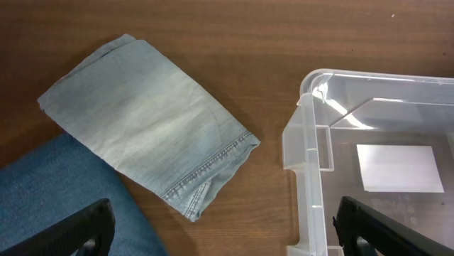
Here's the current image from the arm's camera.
[request] Is the strip of image to the left of the blue garment at column 60, row 178 wider than the strip to its right?
[reply] No.
[request] To move the light garment at column 126, row 102 away from the middle of the image, do I slide it left or right?
[reply] Left.
